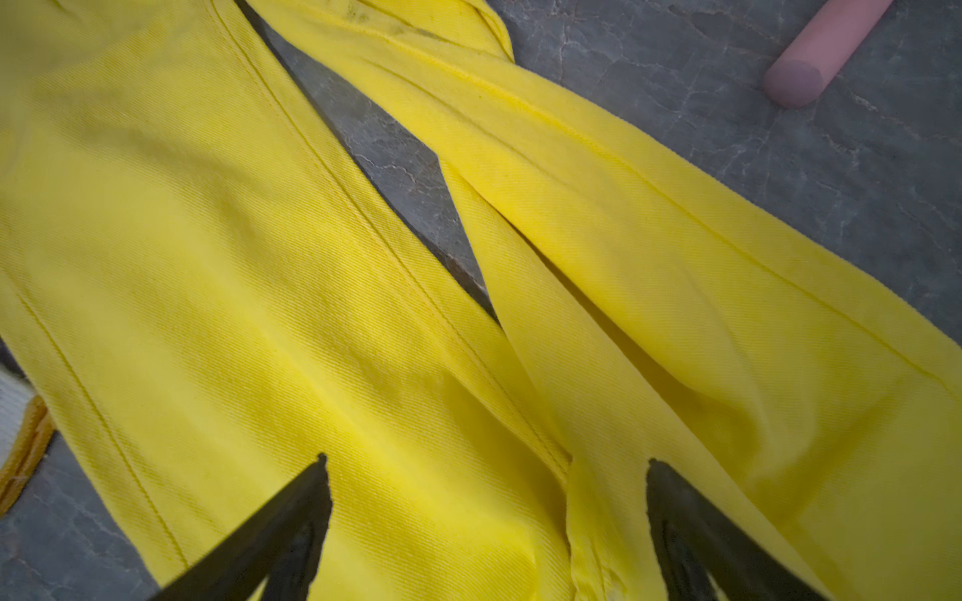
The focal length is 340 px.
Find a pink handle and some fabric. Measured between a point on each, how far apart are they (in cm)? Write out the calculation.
Pink handle: at (822, 46), depth: about 16.1 cm
Fabric: at (208, 261), depth: about 17.7 cm
Difference in the image plane: about 32.1 cm
Depth difference = 17.7 - 16.1 = 1.6 cm
Distance = sqrt(difference in the image plane^2 + depth difference^2) = sqrt(32.1^2 + 1.6^2) = 32.1 cm
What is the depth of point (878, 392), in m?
0.163
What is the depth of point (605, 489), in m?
0.143
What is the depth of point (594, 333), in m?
0.158
